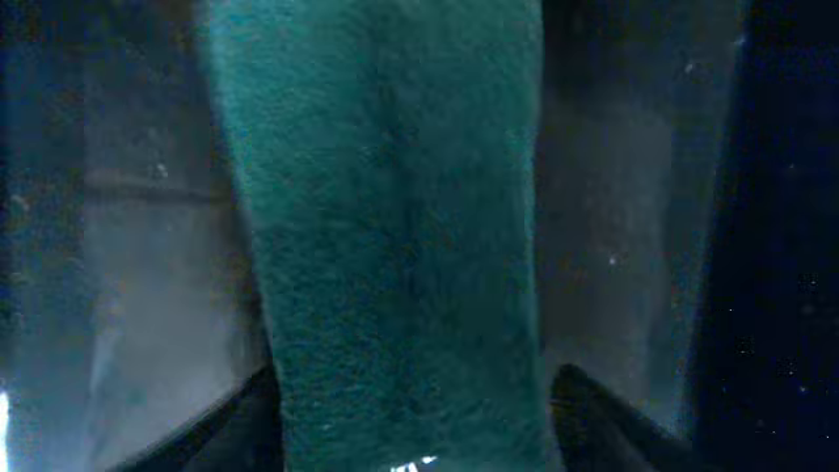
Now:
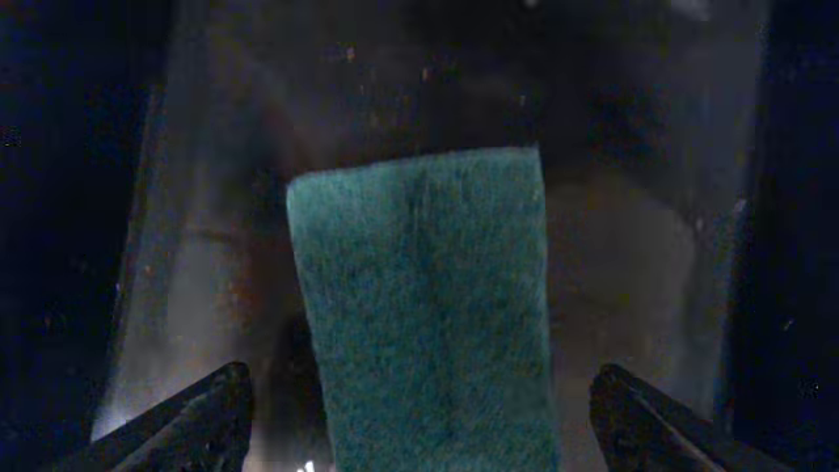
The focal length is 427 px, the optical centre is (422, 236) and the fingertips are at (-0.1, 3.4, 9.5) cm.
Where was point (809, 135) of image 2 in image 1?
out of view
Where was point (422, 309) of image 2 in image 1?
[383, 177]
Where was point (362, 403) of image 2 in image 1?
[307, 284]
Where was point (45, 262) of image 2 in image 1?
out of view
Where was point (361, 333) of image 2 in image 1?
[304, 199]
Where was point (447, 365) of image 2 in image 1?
[411, 246]
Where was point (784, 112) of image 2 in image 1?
out of view
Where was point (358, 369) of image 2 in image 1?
[301, 243]
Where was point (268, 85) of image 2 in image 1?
out of view
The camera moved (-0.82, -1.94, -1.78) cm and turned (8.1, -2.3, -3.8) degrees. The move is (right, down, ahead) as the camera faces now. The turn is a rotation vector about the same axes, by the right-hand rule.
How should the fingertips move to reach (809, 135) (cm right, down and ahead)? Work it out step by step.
Same point in image 1: out of view, so can't triangulate
Depth by eye ≈ 11.1 cm
Right of the camera ≈ 10.2 cm
Down from the camera ≈ -2.7 cm
Offset = (right, down, depth) - fingertips = (10.2, -2.7, 11.1) - (-0.1, 3.4, 9.5) = (10.3, -6.1, 1.6) cm
Is that point where the fingertips would close? no
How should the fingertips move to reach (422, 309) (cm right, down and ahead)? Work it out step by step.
Same point in image 1: (383, 177)
Lens distortion: small
With the camera's turn undone = (383, 177) rotated by (-8.1, 2.3, 3.8) degrees = (402, 236)
Disparity in y = 236 - 309 = -73 px
Pixels from centre = 236 - 236 = 0 px
Depth = (focal length * move down - pixels from centre * move ahead) / disparity = (427 * (-1.94) - 0 * (-1.78)) / (-73) = (-828.38 - 0) / (-73) = -828.38 / (-73) = 11.3 cm
Right of the camera = (x - centre x) * depth / focal length = (422 - 422) * 11.3 / 427 = 0.0 cm
Down from the camera = (y - centre y) * depth / focal length = (309 - 236) * 11.3 / 427 = 1.9 cm
Offset = (right, down, depth) - fingertips = (0.0, 1.9, 11.3) - (-0.1, 3.4, 9.5) = (0.1, -1.5, 1.8) cm
Is that point where the fingertips would close? no
